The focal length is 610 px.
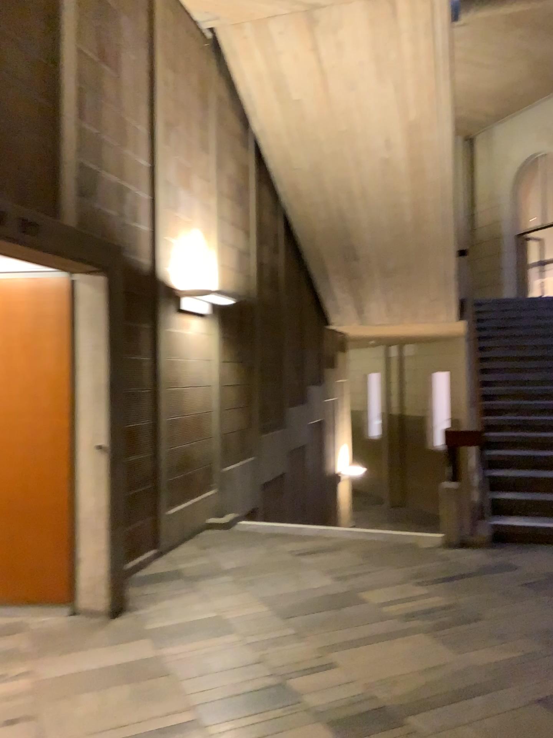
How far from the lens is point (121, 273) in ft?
15.2

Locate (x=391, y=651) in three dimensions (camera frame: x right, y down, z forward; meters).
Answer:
(0.59, 1.48, 3.14)

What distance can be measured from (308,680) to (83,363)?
2130 millimetres

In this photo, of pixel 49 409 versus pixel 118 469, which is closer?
pixel 49 409

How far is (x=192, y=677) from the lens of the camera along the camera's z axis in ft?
9.51

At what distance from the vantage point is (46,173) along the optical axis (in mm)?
3762

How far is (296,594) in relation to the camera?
3996 millimetres

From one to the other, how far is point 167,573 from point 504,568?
96.6 inches

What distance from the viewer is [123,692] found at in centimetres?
278

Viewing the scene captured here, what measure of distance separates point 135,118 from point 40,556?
11.0ft

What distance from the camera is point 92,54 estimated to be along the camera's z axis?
429cm

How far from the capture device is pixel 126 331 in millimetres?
4738

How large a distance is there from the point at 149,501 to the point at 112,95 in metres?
3.14

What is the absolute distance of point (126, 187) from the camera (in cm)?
478

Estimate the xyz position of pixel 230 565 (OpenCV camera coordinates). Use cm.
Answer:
(-34, 154, 466)

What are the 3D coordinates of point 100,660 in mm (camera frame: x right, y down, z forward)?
(-878, 1505, 3096)

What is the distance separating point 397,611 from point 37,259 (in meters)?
2.87

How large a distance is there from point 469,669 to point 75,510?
2.33 m

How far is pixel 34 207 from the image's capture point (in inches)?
144
